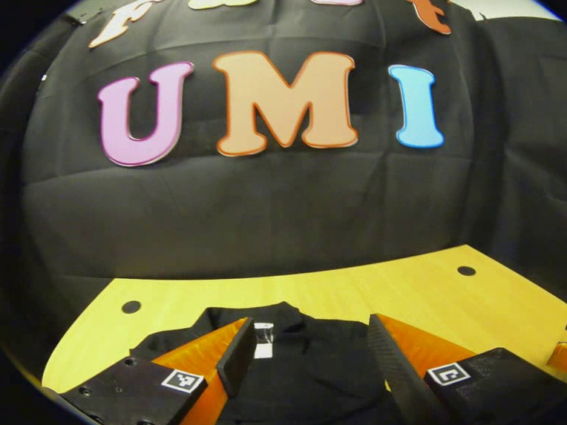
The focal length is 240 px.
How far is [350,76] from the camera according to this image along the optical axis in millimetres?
462

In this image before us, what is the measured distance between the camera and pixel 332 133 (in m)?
0.503

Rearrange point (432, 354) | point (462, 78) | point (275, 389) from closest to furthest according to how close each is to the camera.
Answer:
point (432, 354)
point (275, 389)
point (462, 78)

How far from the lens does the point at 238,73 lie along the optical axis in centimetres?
45.2

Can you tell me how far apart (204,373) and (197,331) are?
1.064 feet

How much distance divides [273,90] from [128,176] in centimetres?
42.9

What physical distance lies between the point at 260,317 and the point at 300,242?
25.4 centimetres

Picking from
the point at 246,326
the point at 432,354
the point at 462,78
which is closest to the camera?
the point at 432,354

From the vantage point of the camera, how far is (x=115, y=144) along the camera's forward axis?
0.485 metres

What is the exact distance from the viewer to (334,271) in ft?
1.866

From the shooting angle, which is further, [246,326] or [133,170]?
[133,170]

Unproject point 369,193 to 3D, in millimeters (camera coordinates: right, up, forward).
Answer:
(211, 52, 547)

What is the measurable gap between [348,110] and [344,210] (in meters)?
0.276

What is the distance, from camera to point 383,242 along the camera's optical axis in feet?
1.923

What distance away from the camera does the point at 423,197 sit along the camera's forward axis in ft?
1.791

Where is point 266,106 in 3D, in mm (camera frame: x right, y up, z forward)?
(-42, 270, 480)

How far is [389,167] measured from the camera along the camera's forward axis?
52.8cm

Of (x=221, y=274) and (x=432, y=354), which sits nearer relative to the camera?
(x=432, y=354)

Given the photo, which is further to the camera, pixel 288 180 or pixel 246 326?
pixel 288 180

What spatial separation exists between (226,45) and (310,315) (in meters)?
0.724

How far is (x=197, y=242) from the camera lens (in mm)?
566

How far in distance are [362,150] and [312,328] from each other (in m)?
0.444

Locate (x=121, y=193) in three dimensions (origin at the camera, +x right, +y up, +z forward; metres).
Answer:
(-0.433, 0.057, 0.516)
